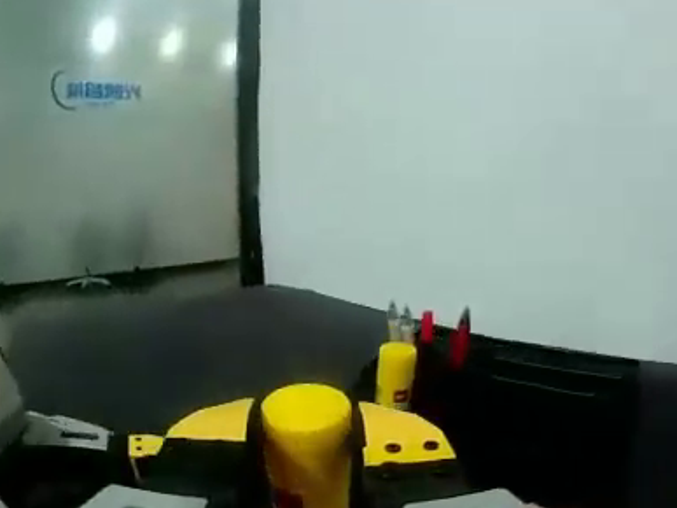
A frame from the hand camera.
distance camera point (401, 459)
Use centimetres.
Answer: I'd estimate 7.8 centimetres.
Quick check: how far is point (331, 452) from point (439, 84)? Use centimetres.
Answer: I get 62.8 centimetres.
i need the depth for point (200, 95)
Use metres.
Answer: Close to 0.886 metres.
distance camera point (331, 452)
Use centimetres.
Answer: 10.3 centimetres or so.
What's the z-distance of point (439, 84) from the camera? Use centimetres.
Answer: About 58.7 centimetres from the camera.
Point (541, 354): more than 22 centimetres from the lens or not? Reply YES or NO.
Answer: YES
